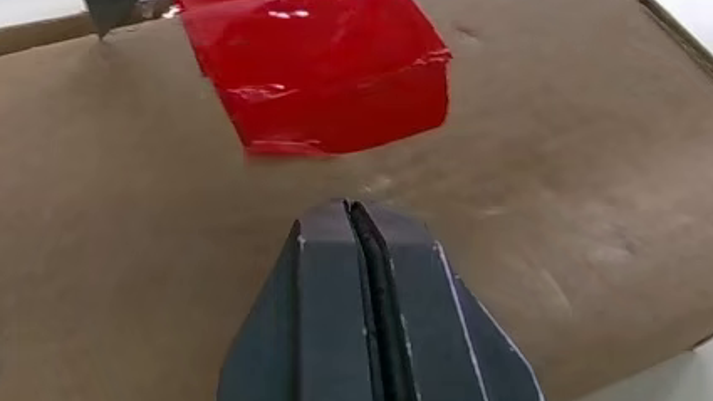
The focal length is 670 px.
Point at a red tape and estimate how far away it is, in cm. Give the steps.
Pixel: (324, 62)
Edges: (215, 87), (432, 27)
Size in pixels = sqrt((432 - 215)^2 + (87 - 27)^2) = 225 px
Physical size: about 4.7 cm
Distance = focal length * physical size / size in pixels = 670 * 4.7 / 225 = 14.0 cm
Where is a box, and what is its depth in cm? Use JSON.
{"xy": [614, 195], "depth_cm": 11.9}
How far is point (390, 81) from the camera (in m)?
0.128
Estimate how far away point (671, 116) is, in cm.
13.1
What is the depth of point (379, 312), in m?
0.068
